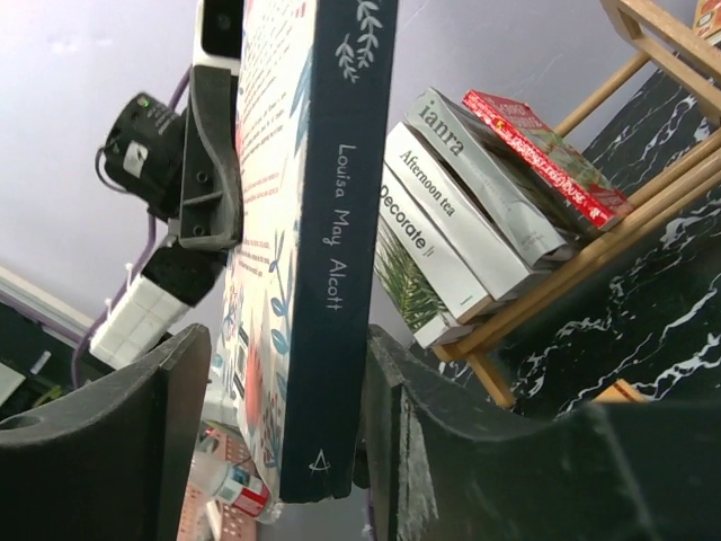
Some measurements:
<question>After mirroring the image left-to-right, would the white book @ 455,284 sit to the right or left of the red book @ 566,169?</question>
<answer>right</answer>
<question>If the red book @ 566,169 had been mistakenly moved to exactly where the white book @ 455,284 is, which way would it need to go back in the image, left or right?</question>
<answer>right</answer>
